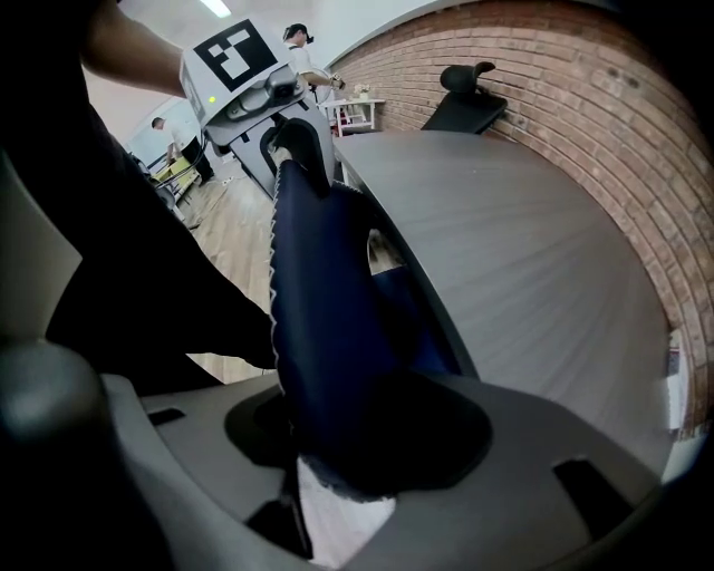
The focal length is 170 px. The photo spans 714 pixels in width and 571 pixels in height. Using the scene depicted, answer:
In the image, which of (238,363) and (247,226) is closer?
(238,363)

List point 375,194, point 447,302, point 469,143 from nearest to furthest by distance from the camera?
point 447,302 < point 375,194 < point 469,143

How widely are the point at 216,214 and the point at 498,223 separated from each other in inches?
97.31

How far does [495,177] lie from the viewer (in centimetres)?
21.2

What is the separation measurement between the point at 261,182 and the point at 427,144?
36.3 centimetres

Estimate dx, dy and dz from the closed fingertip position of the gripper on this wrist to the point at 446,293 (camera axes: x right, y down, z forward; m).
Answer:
(0.075, -0.044, 0.011)

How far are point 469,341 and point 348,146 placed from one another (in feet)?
1.317

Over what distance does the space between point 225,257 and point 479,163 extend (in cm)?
166.5

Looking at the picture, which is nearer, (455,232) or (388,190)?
(455,232)

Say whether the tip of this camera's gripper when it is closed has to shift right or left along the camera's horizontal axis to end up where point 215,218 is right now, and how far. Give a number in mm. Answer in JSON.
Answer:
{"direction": "left", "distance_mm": 1652}

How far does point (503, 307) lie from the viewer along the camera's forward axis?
106 mm

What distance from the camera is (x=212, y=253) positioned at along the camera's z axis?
1.253m

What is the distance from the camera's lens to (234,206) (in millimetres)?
1633

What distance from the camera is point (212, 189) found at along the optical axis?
6.809 ft

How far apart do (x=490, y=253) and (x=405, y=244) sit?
0.083 metres

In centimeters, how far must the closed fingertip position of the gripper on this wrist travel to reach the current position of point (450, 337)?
7.9

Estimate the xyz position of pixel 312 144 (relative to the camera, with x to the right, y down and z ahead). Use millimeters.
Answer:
(-45, -141, 140)

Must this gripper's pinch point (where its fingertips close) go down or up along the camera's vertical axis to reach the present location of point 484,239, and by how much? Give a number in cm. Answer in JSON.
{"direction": "up", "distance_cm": 9.6}

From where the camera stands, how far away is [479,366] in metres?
0.089

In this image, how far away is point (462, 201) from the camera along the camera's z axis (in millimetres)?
176

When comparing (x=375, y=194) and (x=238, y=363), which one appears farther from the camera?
(x=238, y=363)

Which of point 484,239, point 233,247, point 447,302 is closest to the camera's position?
point 447,302

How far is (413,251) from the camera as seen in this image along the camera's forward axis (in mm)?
140

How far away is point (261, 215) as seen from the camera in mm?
1474

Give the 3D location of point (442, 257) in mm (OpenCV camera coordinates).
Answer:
(74, -22, 135)

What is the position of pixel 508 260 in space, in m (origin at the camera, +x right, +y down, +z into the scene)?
(0.144, -0.021, 0.128)

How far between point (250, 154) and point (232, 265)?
1.365 metres
